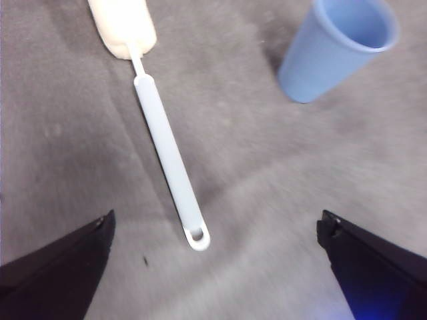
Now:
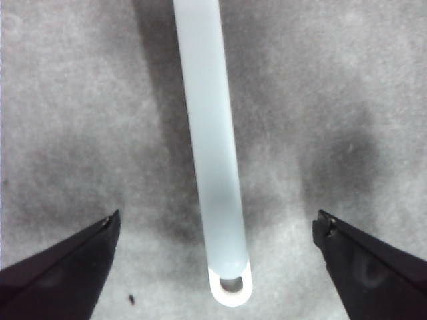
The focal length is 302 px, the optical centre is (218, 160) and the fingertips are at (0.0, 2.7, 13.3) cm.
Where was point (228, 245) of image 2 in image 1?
[191, 211]
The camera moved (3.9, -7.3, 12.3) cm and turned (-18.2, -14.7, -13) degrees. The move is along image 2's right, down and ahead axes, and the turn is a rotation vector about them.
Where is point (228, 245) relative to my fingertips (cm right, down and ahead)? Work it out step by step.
Match in image 1: (191, 211)
Lens distortion: small
Without the rotation = (191, 211) rotated by (18.2, 14.7, 13) degrees = (269, 116)
Parallax in y = 116 - 245 = -129 px
Pixels from centre = 116 - 160 = -44 px
Depth = (focal length * move down - pixels from centre * move ahead) / parallax = (302 * (-7.3) - (-44) * 12.3) / (-129) = (-2204.6 - (-541.2)) / (-129) = -1663.4 / (-129) = 12.9 cm
Right of the camera = (x - centre x) * depth / focal length = (228 - 218) * 12.9 / 302 = 0.4 cm
Down from the camera = (y - centre y) * depth / focal length = (245 - 160) * 12.9 / 302 = 3.6 cm
From the fingertips = (right, down, depth) - fingertips = (0.4, 3.6, 12.9) - (0.0, 2.7, 13.3) = (0.4, 0.9, -0.4) cm
Between the fingers? yes
